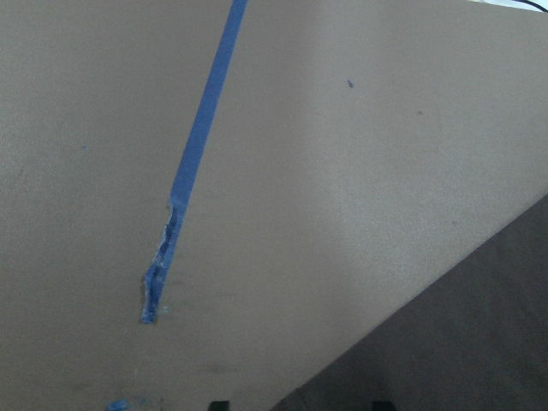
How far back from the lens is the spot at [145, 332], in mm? around 165 mm
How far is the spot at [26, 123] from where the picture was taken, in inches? around 8.4 in
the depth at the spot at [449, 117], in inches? around 9.1 in
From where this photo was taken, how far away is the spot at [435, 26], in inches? around 10.7 in
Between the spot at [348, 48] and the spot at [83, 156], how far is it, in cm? around 17.2 cm
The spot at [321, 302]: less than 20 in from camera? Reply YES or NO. YES
